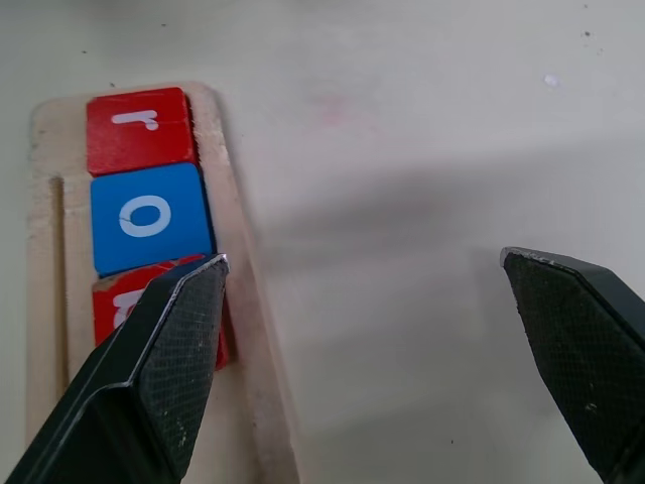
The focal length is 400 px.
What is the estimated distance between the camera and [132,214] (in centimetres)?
10.9

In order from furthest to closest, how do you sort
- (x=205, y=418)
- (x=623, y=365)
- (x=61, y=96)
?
(x=61, y=96), (x=205, y=418), (x=623, y=365)

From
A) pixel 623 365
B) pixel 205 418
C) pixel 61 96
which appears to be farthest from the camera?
pixel 61 96

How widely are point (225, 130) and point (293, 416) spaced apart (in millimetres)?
93

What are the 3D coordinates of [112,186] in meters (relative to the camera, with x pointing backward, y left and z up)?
(-0.111, 0.057, 0.016)

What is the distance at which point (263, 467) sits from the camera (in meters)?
0.09

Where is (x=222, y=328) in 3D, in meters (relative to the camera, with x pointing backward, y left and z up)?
(-0.103, 0.024, -0.022)

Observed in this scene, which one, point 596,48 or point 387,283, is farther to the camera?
point 596,48

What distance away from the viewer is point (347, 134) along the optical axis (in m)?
0.14

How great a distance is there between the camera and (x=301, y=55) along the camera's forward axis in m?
0.15

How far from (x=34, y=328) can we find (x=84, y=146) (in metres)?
0.06

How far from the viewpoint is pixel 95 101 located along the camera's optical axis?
124 millimetres

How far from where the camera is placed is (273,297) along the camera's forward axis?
0.12 meters

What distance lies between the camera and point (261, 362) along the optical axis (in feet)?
0.34

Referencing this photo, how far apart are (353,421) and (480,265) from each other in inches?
2.38

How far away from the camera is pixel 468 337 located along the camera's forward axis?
0.368 ft

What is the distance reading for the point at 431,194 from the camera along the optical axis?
13.4cm

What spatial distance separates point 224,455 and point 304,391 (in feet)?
0.08

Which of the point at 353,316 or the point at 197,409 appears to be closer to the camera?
the point at 197,409

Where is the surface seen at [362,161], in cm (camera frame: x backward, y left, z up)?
(-13.7, -1.6, 2.8)

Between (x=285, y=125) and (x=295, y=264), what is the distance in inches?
2.04

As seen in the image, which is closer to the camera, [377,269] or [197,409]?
[197,409]

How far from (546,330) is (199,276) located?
0.07 m
